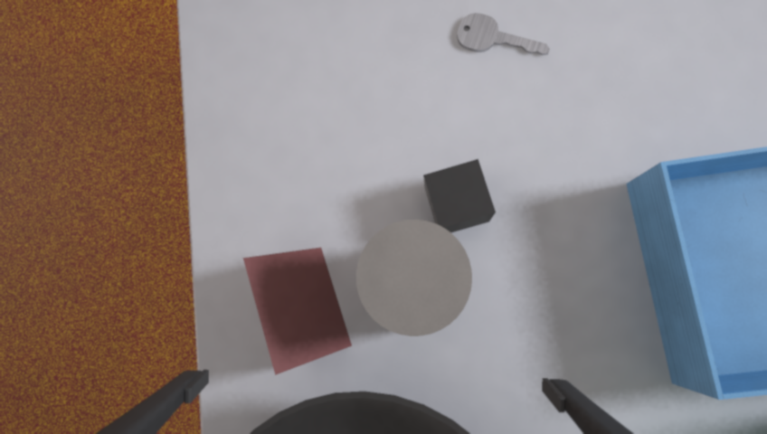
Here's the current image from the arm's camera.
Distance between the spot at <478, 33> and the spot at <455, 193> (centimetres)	11
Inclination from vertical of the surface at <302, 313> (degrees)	35
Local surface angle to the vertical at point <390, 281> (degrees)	90
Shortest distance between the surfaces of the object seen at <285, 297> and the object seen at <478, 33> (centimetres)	15
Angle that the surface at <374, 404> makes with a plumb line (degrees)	28
